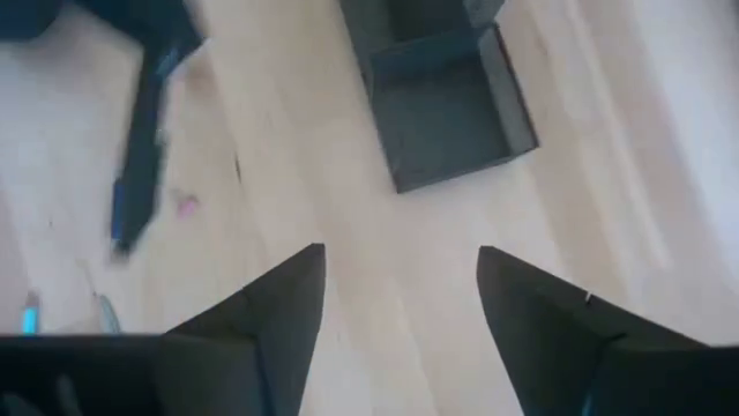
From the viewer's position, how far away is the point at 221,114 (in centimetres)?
31.6

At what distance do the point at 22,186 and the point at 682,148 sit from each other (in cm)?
56.9

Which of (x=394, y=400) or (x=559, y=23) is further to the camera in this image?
(x=559, y=23)

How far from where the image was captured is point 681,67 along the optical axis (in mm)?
340

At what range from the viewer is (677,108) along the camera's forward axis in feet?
1.106

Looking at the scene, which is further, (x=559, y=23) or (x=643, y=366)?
(x=559, y=23)

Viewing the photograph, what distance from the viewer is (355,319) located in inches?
12.04

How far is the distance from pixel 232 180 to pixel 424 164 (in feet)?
0.529

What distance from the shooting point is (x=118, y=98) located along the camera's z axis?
0.313 meters

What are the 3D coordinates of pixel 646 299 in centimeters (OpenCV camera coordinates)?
(24.1, 8.1, 32.0)

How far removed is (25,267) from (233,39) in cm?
25.1

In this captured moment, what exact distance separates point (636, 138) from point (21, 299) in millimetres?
536

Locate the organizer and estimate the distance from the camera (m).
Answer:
(445, 105), 0.321 m

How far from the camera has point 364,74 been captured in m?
0.316

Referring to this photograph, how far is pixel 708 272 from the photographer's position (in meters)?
0.325

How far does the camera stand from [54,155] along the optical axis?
0.307 metres

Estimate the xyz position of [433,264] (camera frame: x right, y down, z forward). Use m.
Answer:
(0.055, 0.048, 0.313)

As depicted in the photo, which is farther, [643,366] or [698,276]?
[698,276]
